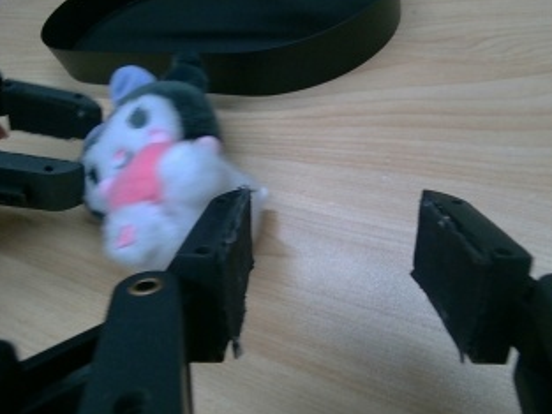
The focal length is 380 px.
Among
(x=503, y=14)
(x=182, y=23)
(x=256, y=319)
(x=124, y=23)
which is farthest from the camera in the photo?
(x=124, y=23)

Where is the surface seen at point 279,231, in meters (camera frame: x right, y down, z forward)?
(0.002, 0.011, 0.167)

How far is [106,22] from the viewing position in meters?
0.376

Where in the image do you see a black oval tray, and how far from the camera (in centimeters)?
(318, 48), 20.7 centimeters

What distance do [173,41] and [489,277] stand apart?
30.6 cm

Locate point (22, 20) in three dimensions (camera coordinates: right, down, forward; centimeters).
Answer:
(-28.9, -21.4, 45.6)

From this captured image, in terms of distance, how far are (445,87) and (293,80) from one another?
0.273 ft

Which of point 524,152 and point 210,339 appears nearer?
point 210,339

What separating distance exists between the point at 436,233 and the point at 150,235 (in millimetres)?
87

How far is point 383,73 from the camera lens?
0.704ft

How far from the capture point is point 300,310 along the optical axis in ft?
0.466

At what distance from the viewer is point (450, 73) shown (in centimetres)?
19.9

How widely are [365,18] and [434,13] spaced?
0.210 feet

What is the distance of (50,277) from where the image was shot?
0.190 metres

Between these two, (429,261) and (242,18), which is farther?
(242,18)

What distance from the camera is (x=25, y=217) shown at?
0.737 feet

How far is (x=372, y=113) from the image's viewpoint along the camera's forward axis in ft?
0.643

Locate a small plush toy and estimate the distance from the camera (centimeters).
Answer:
(149, 180), 13.4 centimeters

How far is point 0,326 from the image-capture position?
17.9 cm
